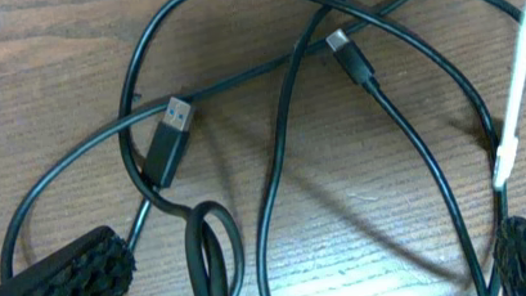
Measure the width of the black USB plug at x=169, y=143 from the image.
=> 1.4 centimetres
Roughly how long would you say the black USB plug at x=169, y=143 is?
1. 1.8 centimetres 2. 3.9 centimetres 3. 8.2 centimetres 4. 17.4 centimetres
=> 2
